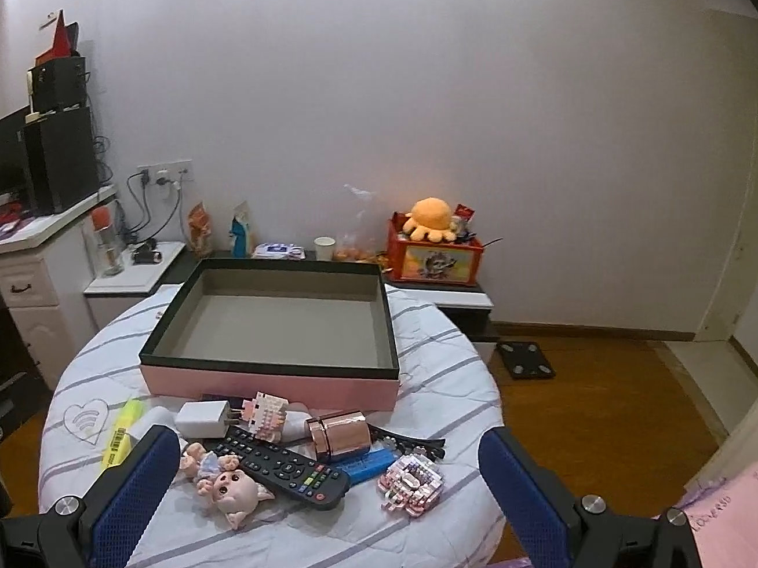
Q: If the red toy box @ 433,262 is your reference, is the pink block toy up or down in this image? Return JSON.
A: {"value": "down"}
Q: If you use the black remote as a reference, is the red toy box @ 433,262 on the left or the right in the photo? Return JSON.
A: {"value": "right"}
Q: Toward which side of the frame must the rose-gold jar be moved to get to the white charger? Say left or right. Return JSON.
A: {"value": "left"}
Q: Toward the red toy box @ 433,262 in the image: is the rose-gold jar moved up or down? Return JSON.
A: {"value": "up"}
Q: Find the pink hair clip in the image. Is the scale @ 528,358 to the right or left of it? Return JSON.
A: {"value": "right"}
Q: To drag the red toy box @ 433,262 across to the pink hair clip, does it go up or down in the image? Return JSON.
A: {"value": "down"}
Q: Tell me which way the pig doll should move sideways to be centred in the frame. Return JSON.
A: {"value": "right"}
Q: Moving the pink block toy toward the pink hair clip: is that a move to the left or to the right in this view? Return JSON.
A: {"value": "right"}
